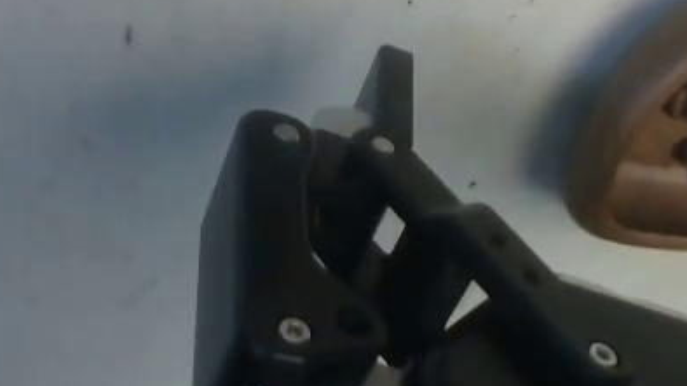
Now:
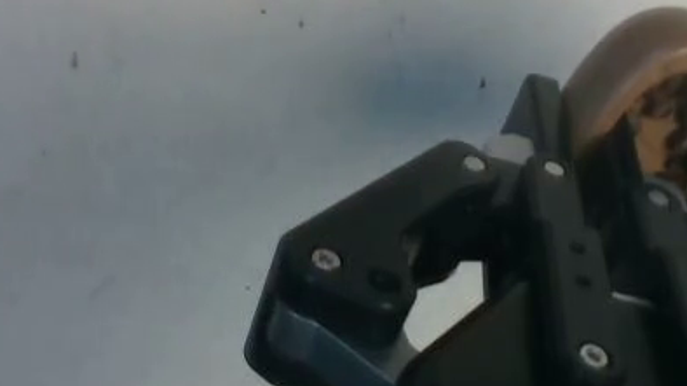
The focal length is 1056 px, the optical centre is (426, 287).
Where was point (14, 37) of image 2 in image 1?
[53, 3]
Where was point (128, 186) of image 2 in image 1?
[181, 179]
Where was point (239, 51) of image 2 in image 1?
[330, 30]
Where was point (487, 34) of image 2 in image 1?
[632, 20]
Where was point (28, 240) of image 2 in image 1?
[58, 235]
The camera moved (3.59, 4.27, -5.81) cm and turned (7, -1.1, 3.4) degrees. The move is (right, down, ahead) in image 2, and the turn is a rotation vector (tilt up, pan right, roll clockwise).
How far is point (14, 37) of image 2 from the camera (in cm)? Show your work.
In image 1: (53, 3)
Lens distortion: small
Without the rotation = (53, 3) rotated by (-7, 1.1, -3.4) degrees = (72, 160)
Parallax in y = 160 - 37 = 123 px
Pixels from centre = 160 - 287 = -127 px
Depth = (focal length * move down - pixels from centre * move ahead) / parallax = (1056 * 4.27 - (-127) * (-5.81)) / 123 = (4509.12 - 737.87) / 123 = 3771.25 / 123 = 30.7 cm
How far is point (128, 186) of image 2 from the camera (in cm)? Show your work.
In image 1: (181, 179)
Lens distortion: small
Without the rotation = (181, 179) rotated by (-7, 1.1, -3.4) degrees = (201, 322)
Parallax in y = 322 - 186 = 136 px
Pixels from centre = 322 - 287 = 35 px
Depth = (focal length * move down - pixels from centre * move ahead) / parallax = (1056 * 4.27 - 35 * (-5.81)) / 136 = (4509.12 - (-203.35)) / 136 = 4712.47 / 136 = 34.7 cm
